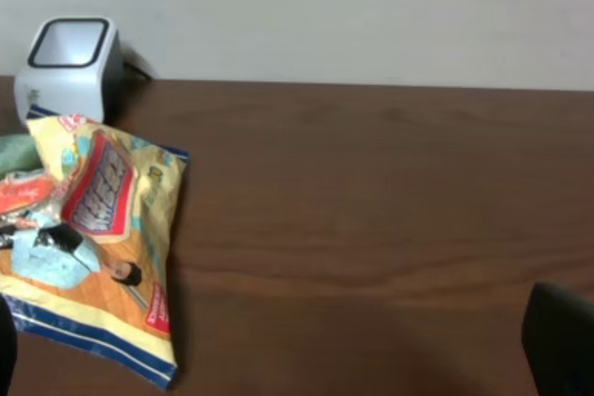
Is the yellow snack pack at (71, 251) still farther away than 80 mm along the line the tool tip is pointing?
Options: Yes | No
Yes
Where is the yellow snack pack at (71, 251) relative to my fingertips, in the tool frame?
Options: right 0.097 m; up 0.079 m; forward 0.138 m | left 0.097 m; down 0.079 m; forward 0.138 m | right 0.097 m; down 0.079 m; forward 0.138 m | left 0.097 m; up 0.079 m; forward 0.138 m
left 0.097 m; down 0.079 m; forward 0.138 m
